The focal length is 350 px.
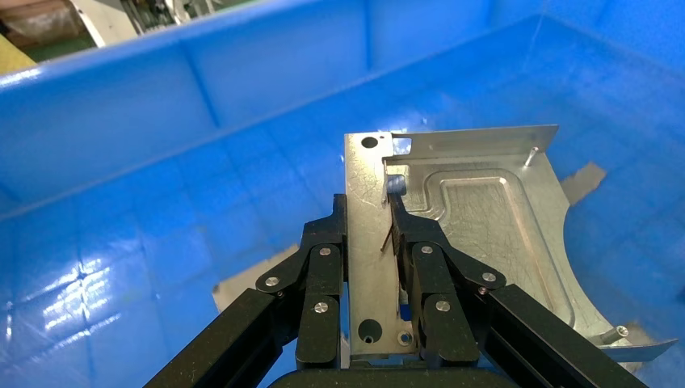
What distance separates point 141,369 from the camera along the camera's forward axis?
0.219 m

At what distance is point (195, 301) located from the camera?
0.246 meters
